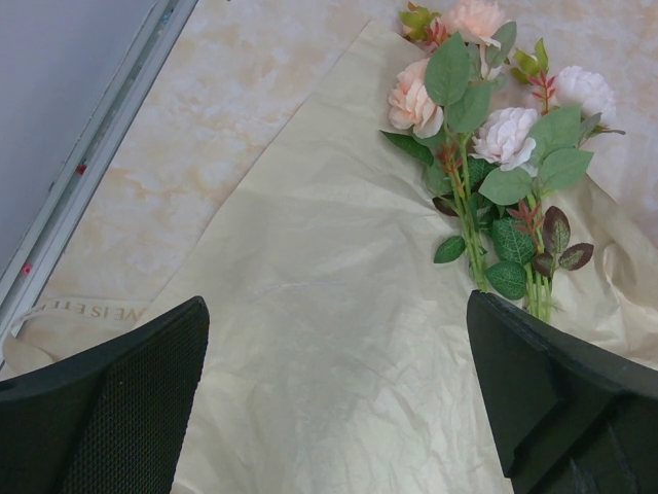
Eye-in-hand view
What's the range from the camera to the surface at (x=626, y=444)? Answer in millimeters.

roughly 66 mm

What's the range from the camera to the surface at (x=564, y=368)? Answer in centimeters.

roughly 8 cm

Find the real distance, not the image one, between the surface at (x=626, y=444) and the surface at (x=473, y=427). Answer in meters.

roughly 0.30 m

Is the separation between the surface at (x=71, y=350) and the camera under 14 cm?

no

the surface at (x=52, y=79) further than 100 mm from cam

yes

